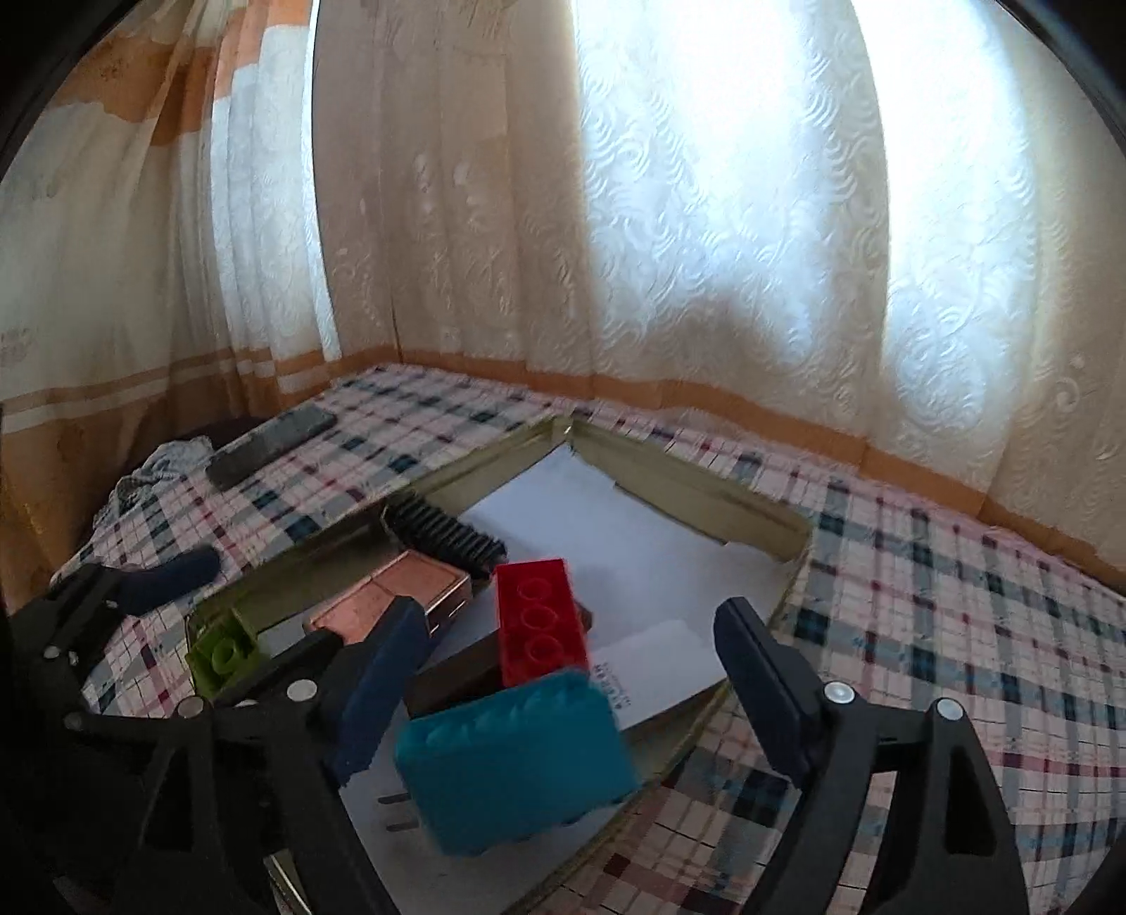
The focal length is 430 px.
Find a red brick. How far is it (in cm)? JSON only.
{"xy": [538, 630], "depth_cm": 15.7}
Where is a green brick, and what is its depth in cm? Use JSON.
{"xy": [224, 651], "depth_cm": 10.9}
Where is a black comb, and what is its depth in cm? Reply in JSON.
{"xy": [447, 535], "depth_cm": 21.1}
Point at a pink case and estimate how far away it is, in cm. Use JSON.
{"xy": [413, 576], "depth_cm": 19.1}
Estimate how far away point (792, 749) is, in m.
0.063
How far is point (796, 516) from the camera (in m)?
0.215
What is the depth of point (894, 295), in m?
0.244
